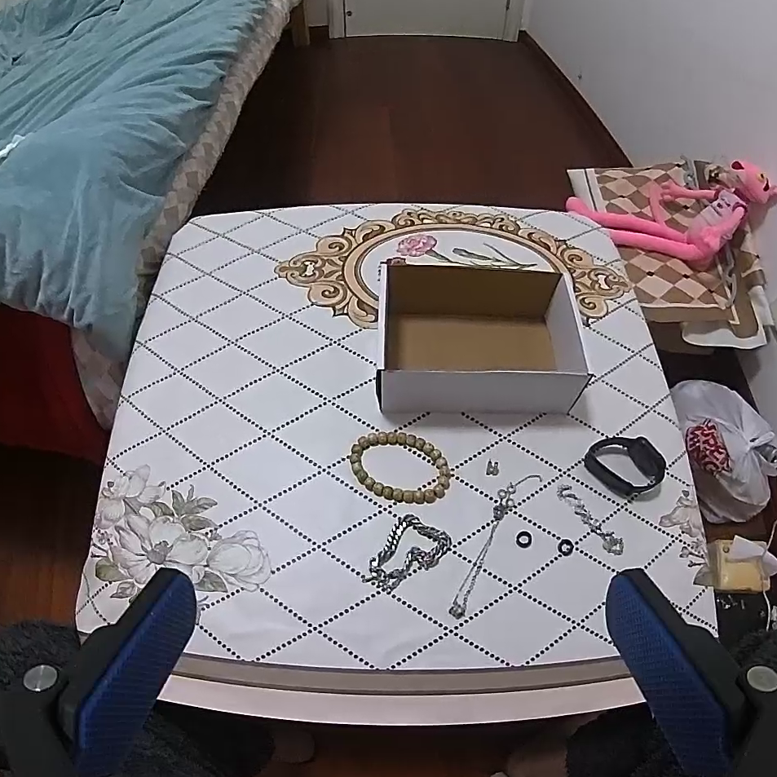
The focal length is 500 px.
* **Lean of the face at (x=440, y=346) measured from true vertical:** 89 deg
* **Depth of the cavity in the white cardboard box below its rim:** 66 mm
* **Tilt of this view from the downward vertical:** 31 deg
